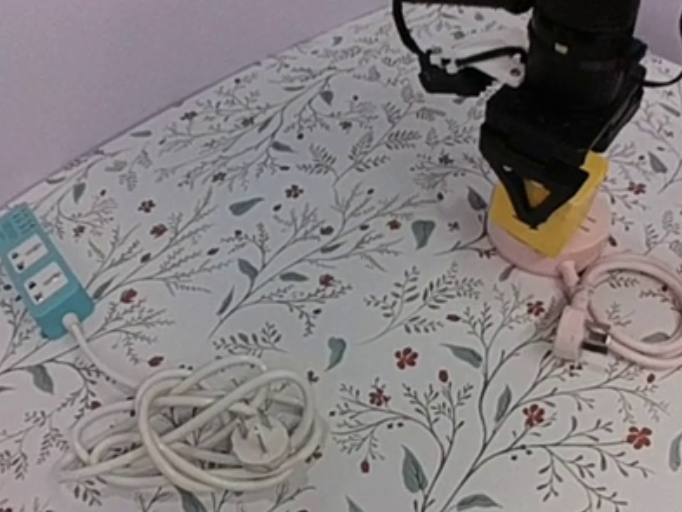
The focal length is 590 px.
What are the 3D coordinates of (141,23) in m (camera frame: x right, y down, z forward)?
(-0.213, -0.247, 0.573)

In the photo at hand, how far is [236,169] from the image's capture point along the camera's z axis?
0.560 meters

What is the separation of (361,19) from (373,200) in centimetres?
36.4

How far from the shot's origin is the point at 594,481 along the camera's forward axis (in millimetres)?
325

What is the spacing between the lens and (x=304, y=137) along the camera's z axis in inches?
22.99

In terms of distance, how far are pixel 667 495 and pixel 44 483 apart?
0.418 meters

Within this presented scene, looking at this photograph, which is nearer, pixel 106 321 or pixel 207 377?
pixel 207 377

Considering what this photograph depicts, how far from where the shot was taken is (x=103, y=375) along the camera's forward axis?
0.418 m

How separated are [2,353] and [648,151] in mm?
625

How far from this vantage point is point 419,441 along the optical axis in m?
0.359

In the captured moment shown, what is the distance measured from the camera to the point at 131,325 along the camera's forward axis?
0.447 meters

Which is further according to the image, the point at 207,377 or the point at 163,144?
the point at 163,144

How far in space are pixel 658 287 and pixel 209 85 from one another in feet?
1.748

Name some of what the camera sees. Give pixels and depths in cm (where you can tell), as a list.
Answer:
- white coiled cord [193, 431]
- teal power strip [40, 269]: 45.8 cm

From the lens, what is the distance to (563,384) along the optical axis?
37.4cm

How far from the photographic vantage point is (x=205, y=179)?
0.555 meters

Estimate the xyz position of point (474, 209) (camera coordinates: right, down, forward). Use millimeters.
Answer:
(113, -40, 492)

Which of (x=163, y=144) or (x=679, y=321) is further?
(x=163, y=144)
